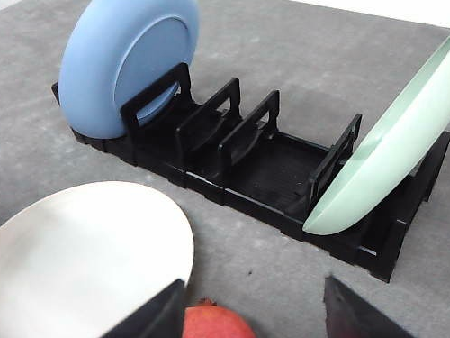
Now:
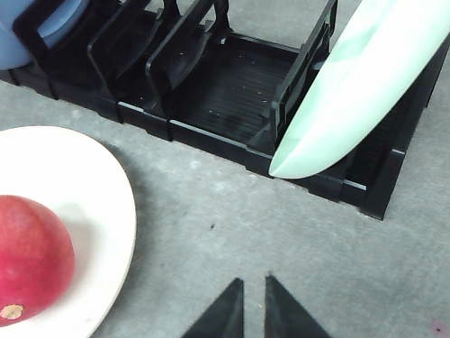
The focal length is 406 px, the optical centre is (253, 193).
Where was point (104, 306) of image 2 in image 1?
hidden
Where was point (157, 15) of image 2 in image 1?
[222, 114]
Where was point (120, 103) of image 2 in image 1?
[187, 172]
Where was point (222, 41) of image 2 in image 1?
[270, 137]
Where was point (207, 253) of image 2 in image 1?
[244, 293]
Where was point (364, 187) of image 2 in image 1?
[375, 253]
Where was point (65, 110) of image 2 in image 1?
[141, 174]
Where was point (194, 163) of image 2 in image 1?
[240, 223]
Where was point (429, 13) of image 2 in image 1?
[420, 126]
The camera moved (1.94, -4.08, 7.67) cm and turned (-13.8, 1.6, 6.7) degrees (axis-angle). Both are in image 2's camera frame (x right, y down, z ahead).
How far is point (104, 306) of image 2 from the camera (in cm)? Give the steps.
In image 1: hidden, so can't triangulate
Depth by eye ≈ 25.7 cm
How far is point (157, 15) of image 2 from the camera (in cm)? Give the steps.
In image 1: (222, 114)
Lens distortion: small
Corrected for the turn = (222, 114) rotated by (13.8, -1.6, -6.7) degrees = (192, 11)
Shift in x = 192 − 157 = 35 px
Pixels from centre = 192 − 253 = -61 px
Depth = (focal length × move right − pixels from centre × move ahead) ÷ shift = (406 × 1.94 − (-61) × 7.67) ÷ 35 = (787.64 − (-467.87)) ÷ 35 = 1255.51 ÷ 35 = 35.9 cm
